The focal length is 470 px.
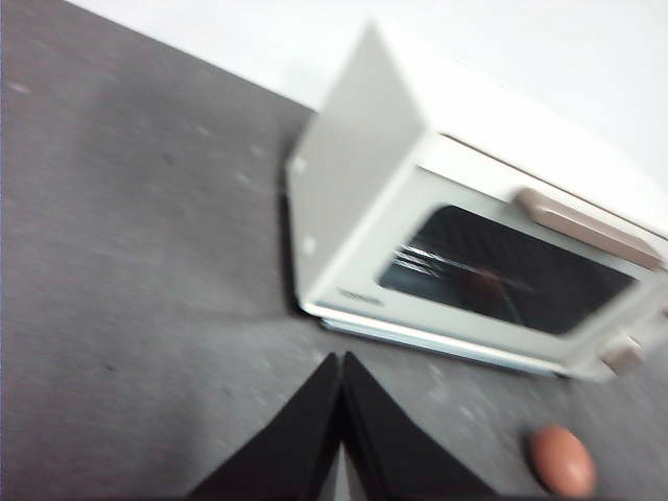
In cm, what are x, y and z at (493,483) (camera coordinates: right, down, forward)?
(12.0, 18.4, 37.7)

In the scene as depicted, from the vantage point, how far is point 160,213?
40.4cm

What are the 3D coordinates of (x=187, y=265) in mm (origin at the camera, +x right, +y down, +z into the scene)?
(-123, 12, 378)

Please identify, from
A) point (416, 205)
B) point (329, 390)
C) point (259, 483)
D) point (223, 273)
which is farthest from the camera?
point (223, 273)

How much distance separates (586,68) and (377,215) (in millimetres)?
612

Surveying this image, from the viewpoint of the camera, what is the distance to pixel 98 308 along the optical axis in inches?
12.30

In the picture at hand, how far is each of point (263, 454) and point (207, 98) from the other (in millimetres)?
584

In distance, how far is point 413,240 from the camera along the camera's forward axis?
1.090 ft

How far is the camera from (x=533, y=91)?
0.751 m

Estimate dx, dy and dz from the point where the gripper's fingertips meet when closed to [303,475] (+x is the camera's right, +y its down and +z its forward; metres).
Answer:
(-0.007, 0.006, -0.047)

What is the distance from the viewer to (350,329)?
0.392m

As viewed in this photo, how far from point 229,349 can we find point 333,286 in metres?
0.088

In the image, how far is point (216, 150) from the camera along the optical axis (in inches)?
20.45

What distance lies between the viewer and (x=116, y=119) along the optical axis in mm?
468

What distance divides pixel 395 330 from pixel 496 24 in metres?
0.512

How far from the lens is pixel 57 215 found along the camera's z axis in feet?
1.147

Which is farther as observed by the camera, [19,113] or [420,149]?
[19,113]

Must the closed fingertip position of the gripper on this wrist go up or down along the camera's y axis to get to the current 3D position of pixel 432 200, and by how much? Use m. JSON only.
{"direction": "up", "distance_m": 0.062}

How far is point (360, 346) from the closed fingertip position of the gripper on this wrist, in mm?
294

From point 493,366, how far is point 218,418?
0.982ft

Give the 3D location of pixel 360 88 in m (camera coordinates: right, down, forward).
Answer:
(0.015, -0.129, 0.375)

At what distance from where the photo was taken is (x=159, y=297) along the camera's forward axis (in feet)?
1.123

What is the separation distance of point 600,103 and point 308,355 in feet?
2.249

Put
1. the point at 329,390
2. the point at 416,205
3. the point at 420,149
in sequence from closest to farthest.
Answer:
the point at 329,390 → the point at 420,149 → the point at 416,205

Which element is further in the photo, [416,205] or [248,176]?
[248,176]

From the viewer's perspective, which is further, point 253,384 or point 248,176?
point 248,176

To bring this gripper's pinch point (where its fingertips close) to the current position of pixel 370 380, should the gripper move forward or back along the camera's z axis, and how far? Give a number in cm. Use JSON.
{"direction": "back", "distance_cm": 2.4}
